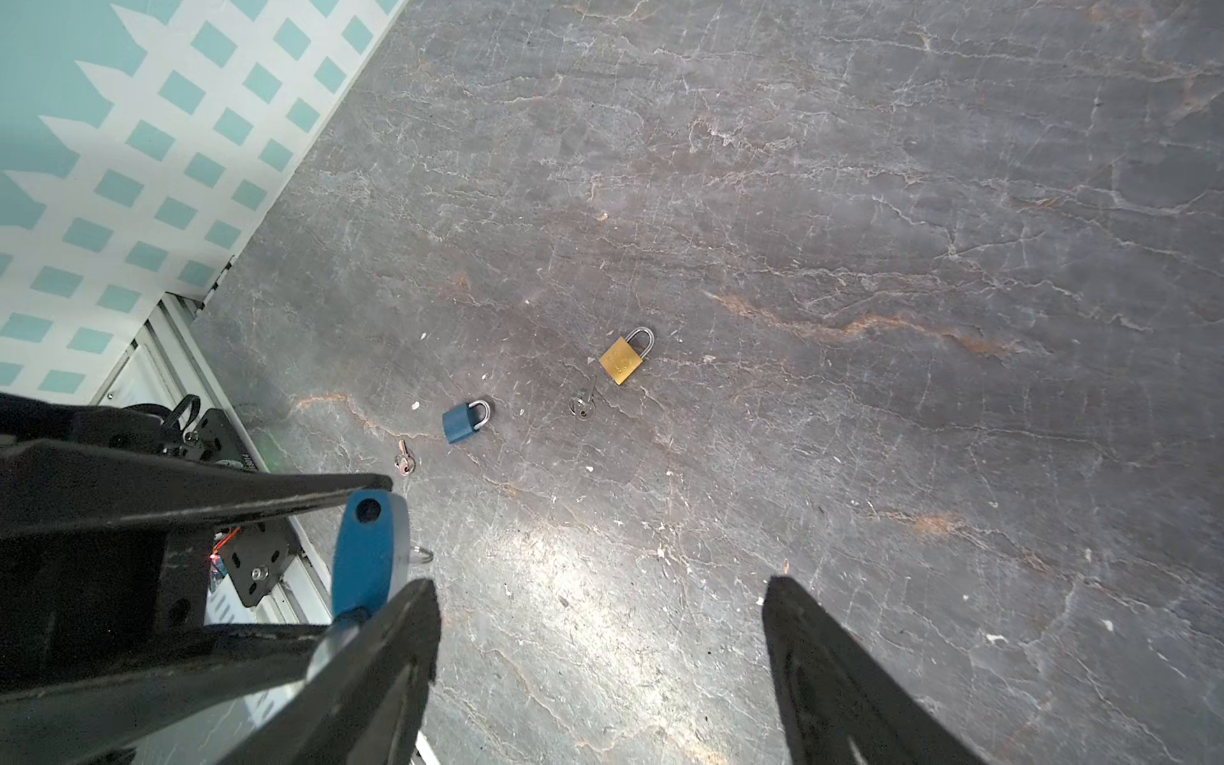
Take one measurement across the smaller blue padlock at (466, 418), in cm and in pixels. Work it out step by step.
True size ≈ 4.1 cm
Opposite edges: (444, 430), (491, 407)
Apparent size = √((491 - 444)² + (430 - 407)²) = 52 px
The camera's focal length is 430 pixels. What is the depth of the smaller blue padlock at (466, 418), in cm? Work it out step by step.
Depth = focal length · true size / apparent size = 430 · 4.1 / 52 = 33.9 cm
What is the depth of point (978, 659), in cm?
22.2
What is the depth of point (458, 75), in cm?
44.8
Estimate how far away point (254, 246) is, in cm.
50.9
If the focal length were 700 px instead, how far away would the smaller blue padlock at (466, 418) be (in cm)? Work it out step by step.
Depth = focal length · true size / apparent size = 700 · 4.1 / 52 = 55.2 cm
